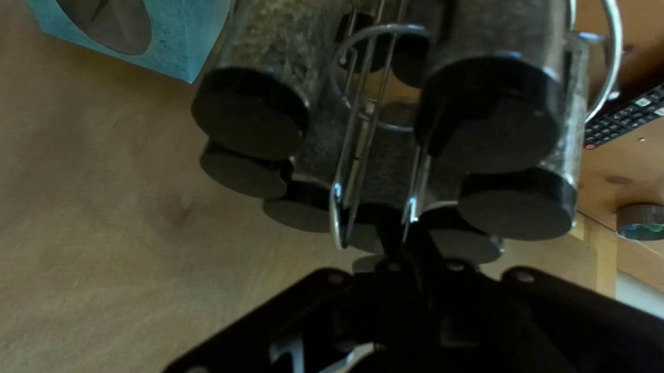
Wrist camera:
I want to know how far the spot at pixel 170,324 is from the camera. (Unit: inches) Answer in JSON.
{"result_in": 13.4}
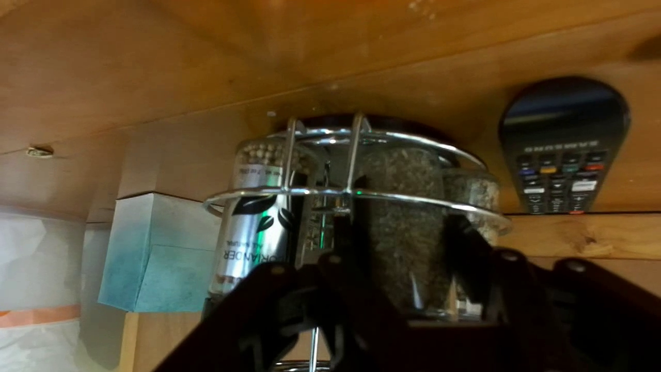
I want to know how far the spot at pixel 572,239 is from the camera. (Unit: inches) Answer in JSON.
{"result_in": 14.1}
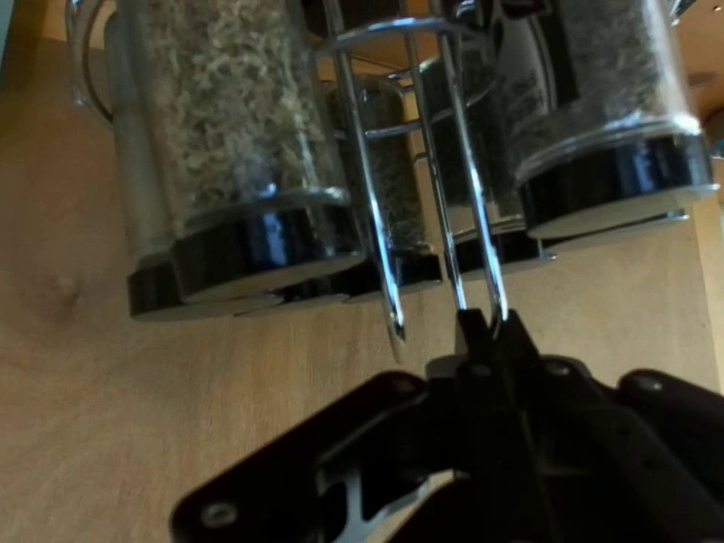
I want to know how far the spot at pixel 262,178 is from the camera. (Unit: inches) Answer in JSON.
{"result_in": 4.5}
